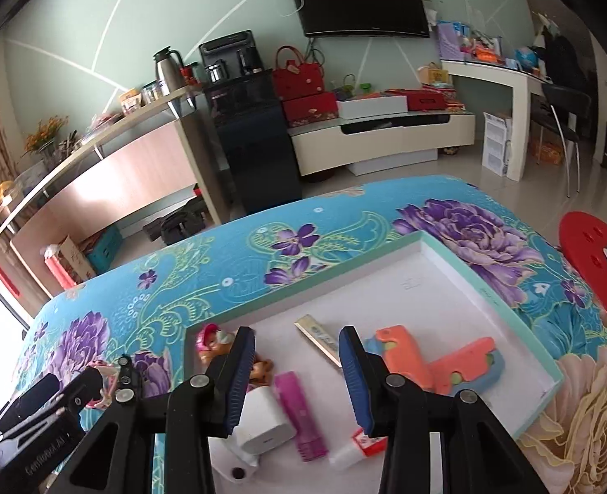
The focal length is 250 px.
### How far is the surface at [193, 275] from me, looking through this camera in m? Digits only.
0.34

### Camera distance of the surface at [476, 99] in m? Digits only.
1.49

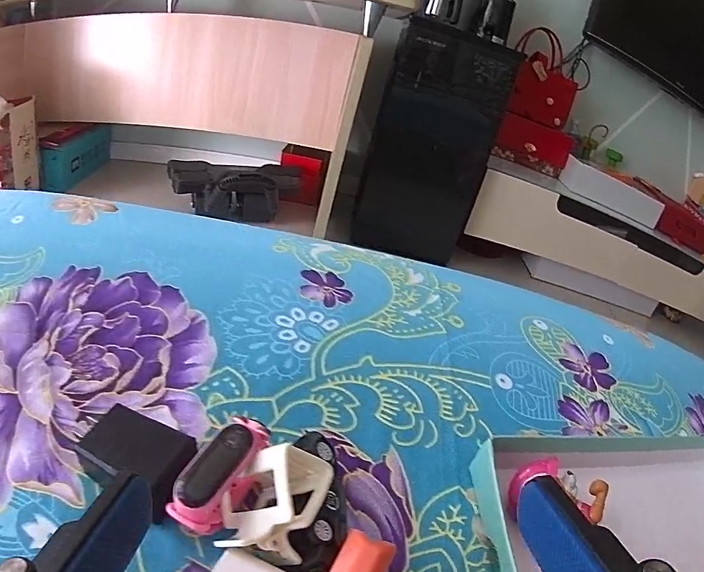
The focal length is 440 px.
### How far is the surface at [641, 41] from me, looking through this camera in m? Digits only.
1.14

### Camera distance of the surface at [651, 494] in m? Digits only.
0.25

